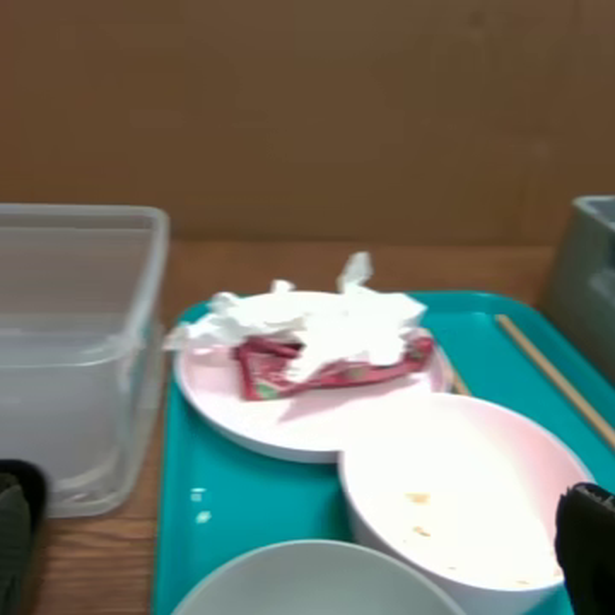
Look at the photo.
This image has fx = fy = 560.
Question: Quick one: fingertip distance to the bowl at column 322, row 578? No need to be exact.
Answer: 0.15 metres

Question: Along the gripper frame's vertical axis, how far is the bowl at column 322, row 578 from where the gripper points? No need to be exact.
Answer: 0.13 metres down

